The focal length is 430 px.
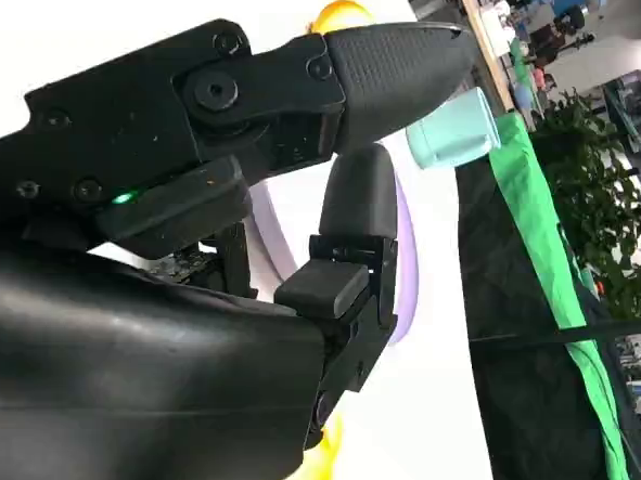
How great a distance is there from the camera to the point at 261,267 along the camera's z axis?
9.46 inches

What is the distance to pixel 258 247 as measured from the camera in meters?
0.241

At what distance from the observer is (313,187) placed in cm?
29.9

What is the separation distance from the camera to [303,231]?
0.276 m

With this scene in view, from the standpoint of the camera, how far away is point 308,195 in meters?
0.291

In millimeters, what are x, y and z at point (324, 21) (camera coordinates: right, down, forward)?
(4, -174, 337)

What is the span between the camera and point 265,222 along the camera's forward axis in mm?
233

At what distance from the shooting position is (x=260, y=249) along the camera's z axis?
0.242 metres

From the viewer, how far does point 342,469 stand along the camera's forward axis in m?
0.258

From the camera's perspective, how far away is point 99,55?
0.185 metres
